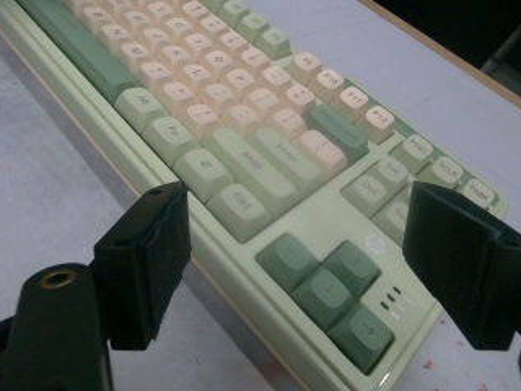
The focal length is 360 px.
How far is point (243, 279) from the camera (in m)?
0.133
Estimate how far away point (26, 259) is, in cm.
13.4
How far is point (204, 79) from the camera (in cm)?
18.7
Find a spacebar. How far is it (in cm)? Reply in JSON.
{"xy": [108, 75], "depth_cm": 17.0}
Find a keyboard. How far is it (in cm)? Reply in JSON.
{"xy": [210, 108], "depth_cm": 18.1}
